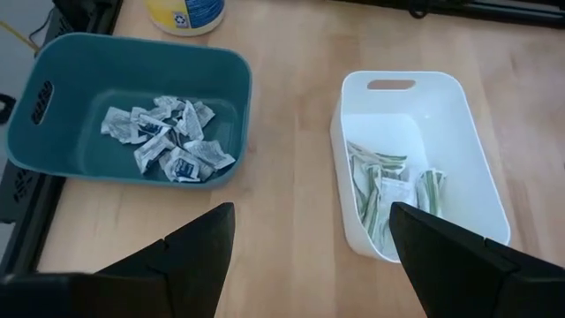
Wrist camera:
Q1. Shift the hand to face the teal tray @ (53, 97): how much over and up or down?
(A) left: 0.24 meters and up: 0.02 meters (B) right: 0.24 meters and down: 0.02 meters (C) right: 0.24 meters and up: 0.02 meters (D) left: 0.24 meters and down: 0.02 meters
A1. (A)

Q2. how far is the white tray @ (478, 177) in front of gripper along the direction its pointing
(A) 0.17 meters (B) 0.25 meters
A2. (A)

Q3. How far in front of the tool tip does the teal tray @ (53, 97) sit along the tool axis, ignoring sideways offset?
(A) 0.18 meters (B) 0.13 meters
A3. (A)

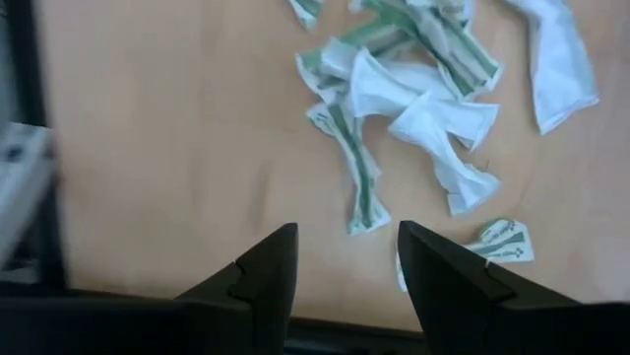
Q4. how far is the green strips @ (362, 183) in front of gripper along the direction its pointing
(A) 0.08 meters (B) 0.16 meters
A4. (A)

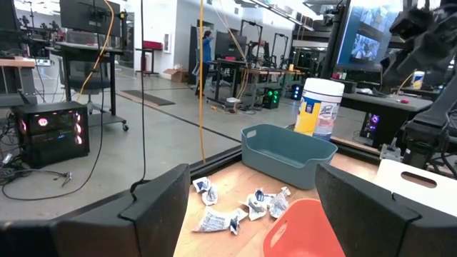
Q5. how far is the sachets in front of gripper along the direction its pointing
(A) 0.43 meters (B) 0.21 meters
A5. (B)

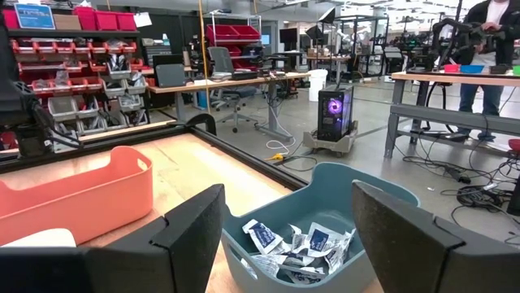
Q6. how far is the teal tray @ (325, 187) in front of gripper along the direction its pointing
(A) 1.06 meters (B) 0.39 meters (C) 0.65 meters (D) 0.24 meters
A6. (D)

